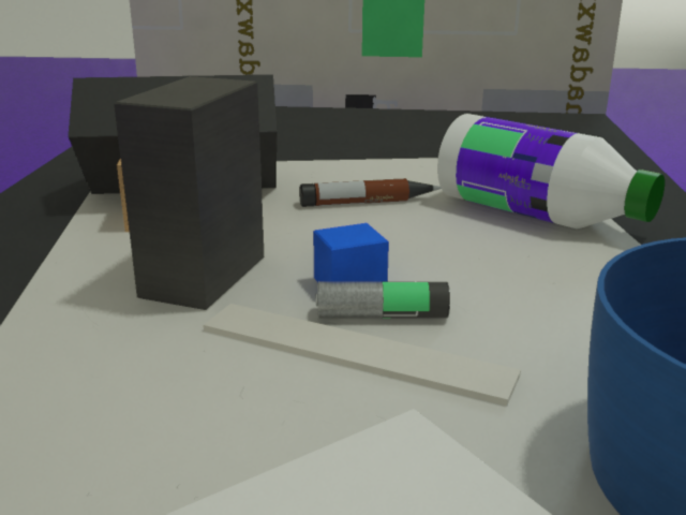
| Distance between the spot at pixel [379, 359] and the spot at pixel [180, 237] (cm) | 12 cm |
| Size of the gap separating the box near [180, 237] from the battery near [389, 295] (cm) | 5 cm |
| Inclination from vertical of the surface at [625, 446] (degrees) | 6° |
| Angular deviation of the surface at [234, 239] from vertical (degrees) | 0° |
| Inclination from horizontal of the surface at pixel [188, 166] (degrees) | 90° |
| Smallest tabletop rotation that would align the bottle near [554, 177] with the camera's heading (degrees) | 50° |
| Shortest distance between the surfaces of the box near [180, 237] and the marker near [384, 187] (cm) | 8 cm |
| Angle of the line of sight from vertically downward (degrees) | 66° |
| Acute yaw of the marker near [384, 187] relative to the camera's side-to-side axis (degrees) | 10° |
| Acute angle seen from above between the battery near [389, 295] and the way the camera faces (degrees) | 89° |
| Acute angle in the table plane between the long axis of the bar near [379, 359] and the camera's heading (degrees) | 66° |
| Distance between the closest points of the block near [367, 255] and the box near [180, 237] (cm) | 4 cm |
